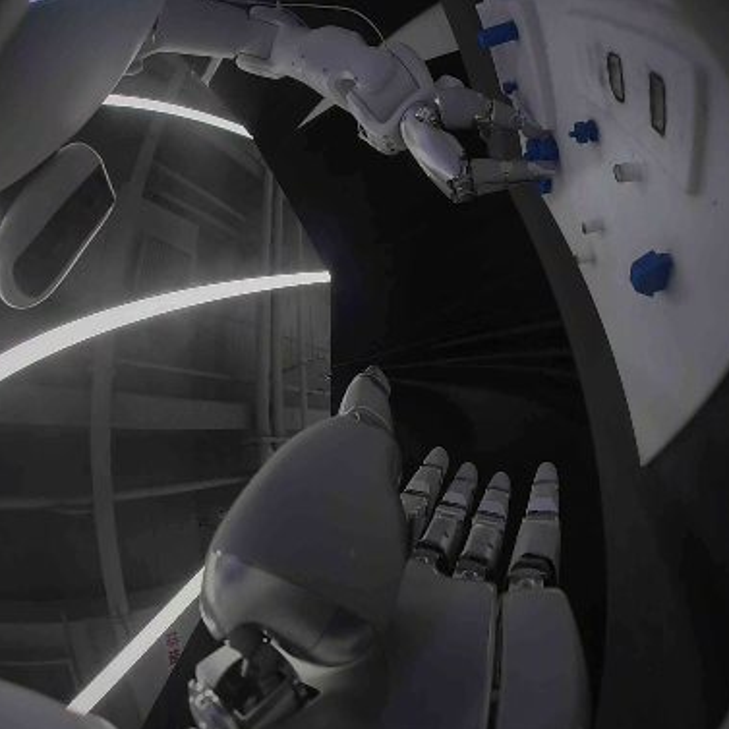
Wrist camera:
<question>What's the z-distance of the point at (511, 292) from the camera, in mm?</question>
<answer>1057 mm, roughly.</answer>
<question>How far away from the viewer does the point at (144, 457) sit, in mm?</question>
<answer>Looks like 1688 mm.</answer>
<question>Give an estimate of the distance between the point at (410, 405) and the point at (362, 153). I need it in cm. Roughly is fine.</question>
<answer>It comes to 118 cm.</answer>
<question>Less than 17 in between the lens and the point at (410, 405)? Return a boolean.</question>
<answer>False</answer>
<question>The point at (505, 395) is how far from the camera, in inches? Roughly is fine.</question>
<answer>Around 32 in.</answer>
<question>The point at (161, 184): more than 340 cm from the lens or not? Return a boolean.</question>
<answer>False</answer>
